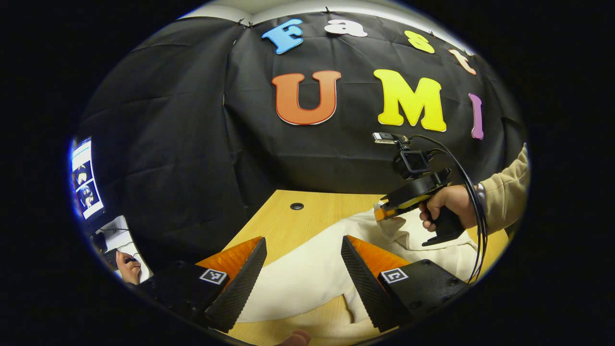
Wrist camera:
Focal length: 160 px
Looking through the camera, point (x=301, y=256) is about 31.0 cm away.
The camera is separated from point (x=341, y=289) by 21.0 cm.
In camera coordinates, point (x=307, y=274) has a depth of 25.6 cm.
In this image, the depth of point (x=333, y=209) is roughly 55.5 cm.
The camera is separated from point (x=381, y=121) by 53.7 cm.
